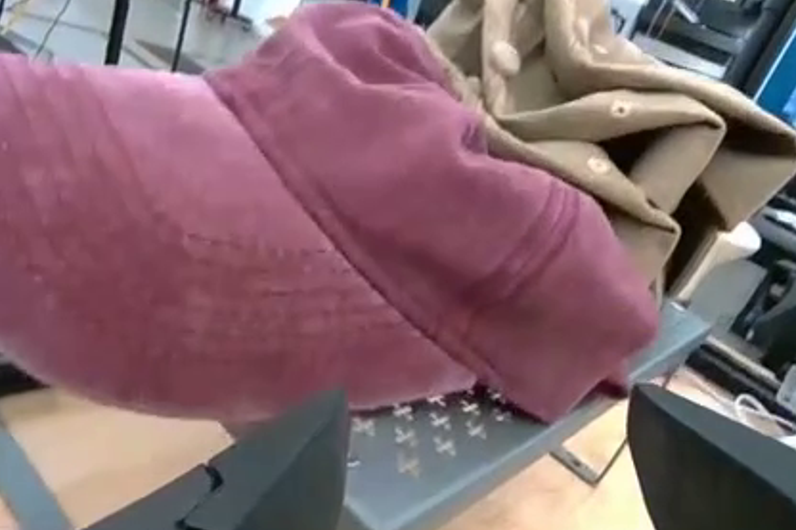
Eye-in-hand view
What left-right shift would put the TCP in line with the maroon hat? Use m.
Answer:
left: 0.050 m
What left-right shift would put the TCP in line with the cloth at pixel x=640, y=129? Use m.
Answer:
right: 0.069 m
What left-right shift would put the TCP in line with the small metal stand at pixel x=27, y=494? Use m.
Answer:
left: 0.180 m
How far from the camera would you say the cloth at pixel x=640, y=129 is? Use m.
Answer:
about 0.235 m
How far to go forward till I'm level with the small metal stand at pixel x=27, y=494? Use m.
Answer:
about 0.118 m
If the hand keeps moving straight where it points, how far until the fingertips are level with the maroon hat? Use m.
Answer:
about 0.036 m
